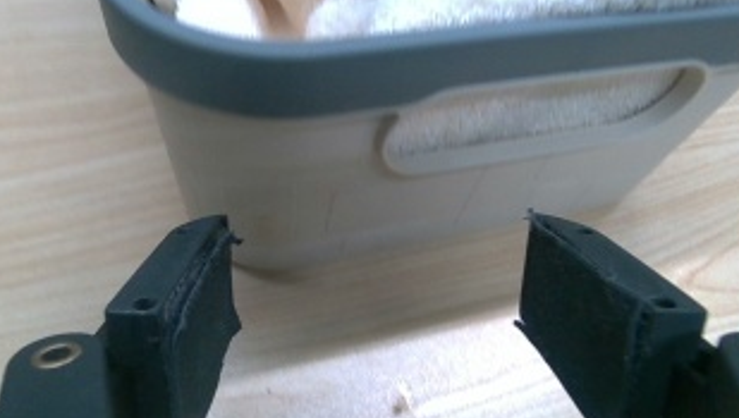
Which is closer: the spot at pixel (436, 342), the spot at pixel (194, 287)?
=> The spot at pixel (194, 287)
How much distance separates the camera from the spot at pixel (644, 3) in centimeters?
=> 11.3cm
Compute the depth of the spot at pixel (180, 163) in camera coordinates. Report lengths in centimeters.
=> 12.3cm
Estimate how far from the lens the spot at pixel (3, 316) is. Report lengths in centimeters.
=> 13.8cm
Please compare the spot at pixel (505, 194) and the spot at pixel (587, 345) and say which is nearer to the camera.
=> The spot at pixel (587, 345)
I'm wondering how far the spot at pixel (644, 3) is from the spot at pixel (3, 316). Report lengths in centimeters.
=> 17.9cm
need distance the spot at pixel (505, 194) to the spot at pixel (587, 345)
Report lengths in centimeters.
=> 8.2cm
